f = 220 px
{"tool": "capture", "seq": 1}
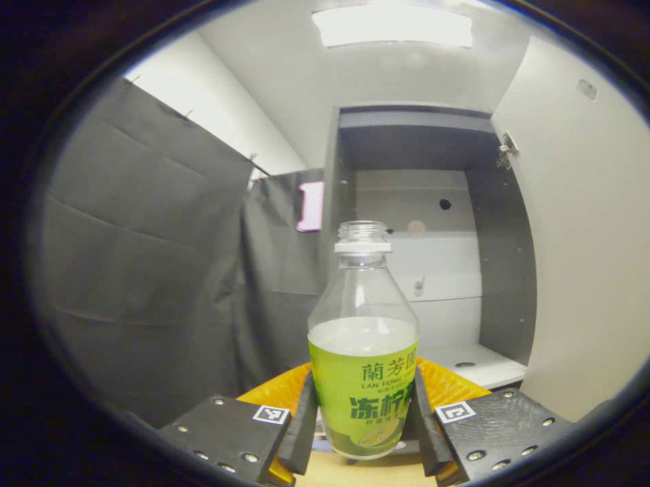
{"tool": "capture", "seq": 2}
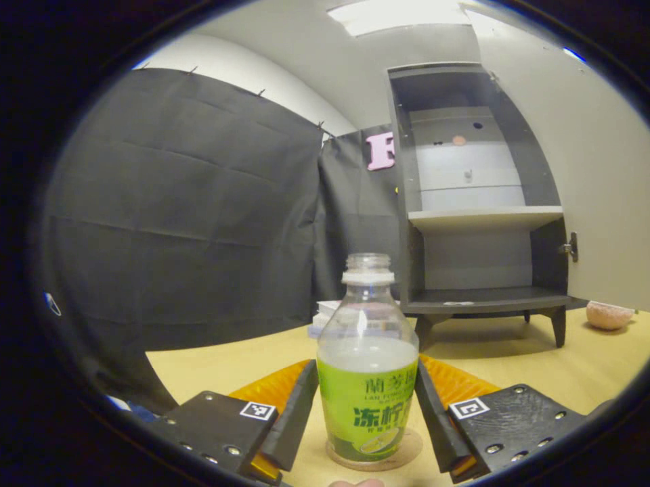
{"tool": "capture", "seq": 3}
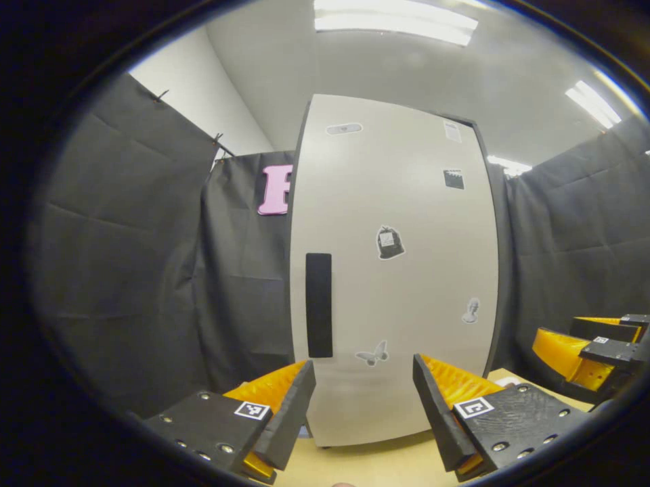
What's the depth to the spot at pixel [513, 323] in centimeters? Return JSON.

{"estimate_cm": 75.1}

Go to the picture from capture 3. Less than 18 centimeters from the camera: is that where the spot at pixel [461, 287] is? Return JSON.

{"estimate": false}

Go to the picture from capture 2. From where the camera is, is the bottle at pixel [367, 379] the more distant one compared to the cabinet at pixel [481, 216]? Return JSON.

{"estimate": false}

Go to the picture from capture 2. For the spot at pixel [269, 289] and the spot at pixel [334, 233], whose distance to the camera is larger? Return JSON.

{"estimate": "spot at pixel [334, 233]"}

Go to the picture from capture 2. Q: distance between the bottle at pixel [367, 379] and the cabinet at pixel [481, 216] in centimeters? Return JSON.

{"estimate_cm": 45.9}

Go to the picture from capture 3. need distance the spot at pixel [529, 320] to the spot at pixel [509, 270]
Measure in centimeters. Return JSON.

{"estimate_cm": 35.5}

